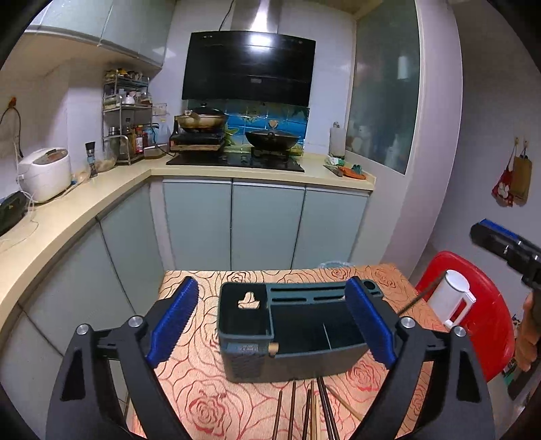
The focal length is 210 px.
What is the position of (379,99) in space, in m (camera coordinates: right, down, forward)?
(0.634, -0.730, 0.928)

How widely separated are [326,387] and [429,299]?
0.71 metres

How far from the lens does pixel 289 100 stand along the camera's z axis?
3.926 ft

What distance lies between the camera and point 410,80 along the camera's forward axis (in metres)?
0.63

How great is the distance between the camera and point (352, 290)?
0.341 feet

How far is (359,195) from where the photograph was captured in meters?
1.07

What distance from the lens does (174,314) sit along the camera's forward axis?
8.2cm

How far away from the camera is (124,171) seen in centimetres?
86.1

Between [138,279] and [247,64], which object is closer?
[138,279]

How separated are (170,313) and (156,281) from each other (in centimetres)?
123.1

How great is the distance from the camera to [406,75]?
2.139 feet

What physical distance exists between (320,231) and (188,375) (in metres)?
1.02

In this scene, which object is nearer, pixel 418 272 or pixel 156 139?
pixel 156 139

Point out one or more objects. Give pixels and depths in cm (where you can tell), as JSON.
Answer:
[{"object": "red stool", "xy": [489, 333]}, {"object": "dark grey utensil holder", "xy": [297, 329], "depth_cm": 24.9}, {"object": "rose-patterned table", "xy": [202, 388], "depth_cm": 23.7}, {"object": "rice cooker", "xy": [45, 172]}, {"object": "white kettle", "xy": [450, 300]}]

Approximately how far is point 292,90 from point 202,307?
133.3 centimetres

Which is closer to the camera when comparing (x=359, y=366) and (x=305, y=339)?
(x=305, y=339)

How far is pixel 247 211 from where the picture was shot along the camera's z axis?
106.9 centimetres

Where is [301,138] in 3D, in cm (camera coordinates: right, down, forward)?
(23.0, -63.0, 143.2)
